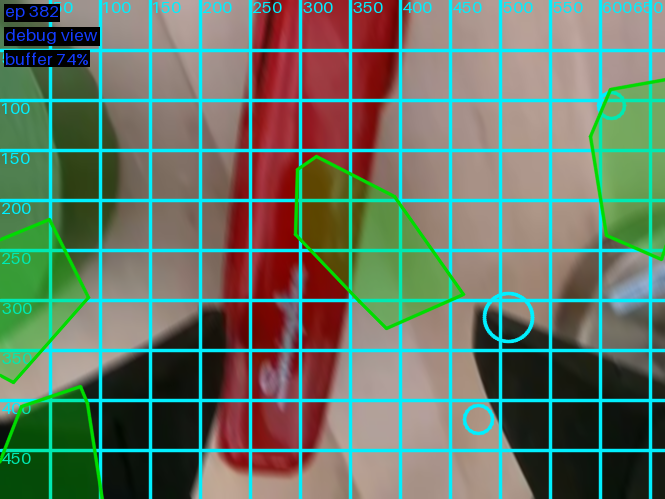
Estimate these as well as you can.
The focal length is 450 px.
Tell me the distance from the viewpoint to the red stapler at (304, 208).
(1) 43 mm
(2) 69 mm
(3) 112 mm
3
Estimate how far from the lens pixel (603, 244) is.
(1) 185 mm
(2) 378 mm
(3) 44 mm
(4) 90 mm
1
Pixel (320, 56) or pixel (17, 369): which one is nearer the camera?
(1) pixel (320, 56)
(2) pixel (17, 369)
1
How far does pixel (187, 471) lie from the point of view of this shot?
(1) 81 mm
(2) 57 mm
1
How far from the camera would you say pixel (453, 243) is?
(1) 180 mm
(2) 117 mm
1
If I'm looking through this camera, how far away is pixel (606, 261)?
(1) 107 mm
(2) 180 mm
2
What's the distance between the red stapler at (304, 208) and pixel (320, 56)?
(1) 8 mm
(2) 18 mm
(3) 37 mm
3
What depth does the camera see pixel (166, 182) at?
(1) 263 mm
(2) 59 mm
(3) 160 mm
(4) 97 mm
3
